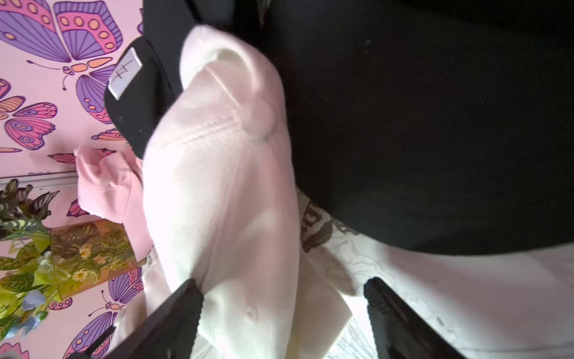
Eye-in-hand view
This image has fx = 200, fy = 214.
Suppose you trimmed away the left half of the picture. Would most of the pink cap at pixel 110,191 remain? Return JSON.
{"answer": "no"}
If a plan requires the pink cap at pixel 110,191 to be left of the gripper in the camera view, is that requirement met? Return JSON.
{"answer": "yes"}
